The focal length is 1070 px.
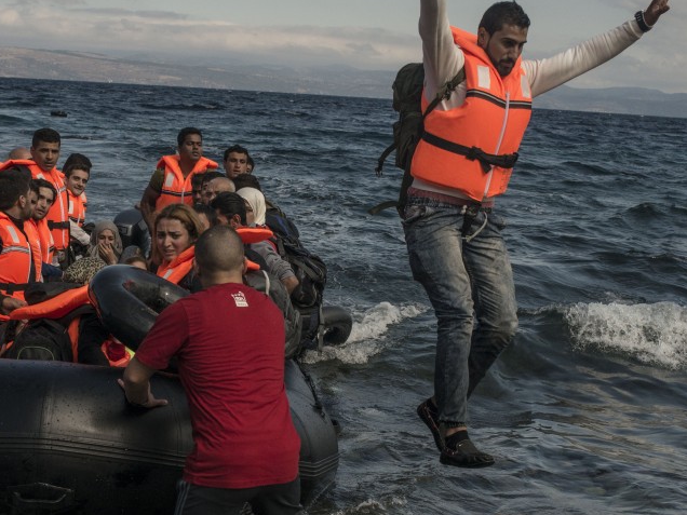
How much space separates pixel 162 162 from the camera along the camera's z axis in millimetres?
10440

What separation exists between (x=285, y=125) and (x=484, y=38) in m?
49.6

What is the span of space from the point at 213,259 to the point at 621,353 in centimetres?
772

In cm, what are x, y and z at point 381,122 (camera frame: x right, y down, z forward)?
(235, -841, 6757)

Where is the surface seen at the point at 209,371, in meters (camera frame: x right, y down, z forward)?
(-0.56, 0.48, 4.42)

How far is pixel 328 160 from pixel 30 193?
87.4 feet

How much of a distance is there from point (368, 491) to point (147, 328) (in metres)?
2.19

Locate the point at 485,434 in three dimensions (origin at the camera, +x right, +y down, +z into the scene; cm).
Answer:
(108, 136, 834)

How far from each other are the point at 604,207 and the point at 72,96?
5836 centimetres

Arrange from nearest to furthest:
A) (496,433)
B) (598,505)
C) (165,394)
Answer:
(165,394)
(598,505)
(496,433)

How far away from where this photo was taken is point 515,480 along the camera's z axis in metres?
7.24

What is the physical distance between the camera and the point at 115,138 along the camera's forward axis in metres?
37.2

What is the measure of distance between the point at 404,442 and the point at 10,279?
10.2 ft

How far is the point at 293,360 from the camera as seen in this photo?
7.17m

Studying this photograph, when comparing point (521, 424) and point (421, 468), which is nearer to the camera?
point (421, 468)

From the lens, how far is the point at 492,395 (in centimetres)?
968

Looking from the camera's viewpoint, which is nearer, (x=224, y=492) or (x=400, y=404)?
(x=224, y=492)

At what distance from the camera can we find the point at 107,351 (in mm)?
5891

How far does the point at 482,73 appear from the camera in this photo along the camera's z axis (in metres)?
5.17

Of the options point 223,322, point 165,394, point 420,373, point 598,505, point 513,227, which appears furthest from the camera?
point 513,227

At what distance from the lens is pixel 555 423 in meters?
8.78

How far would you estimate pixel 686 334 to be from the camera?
12.1 meters
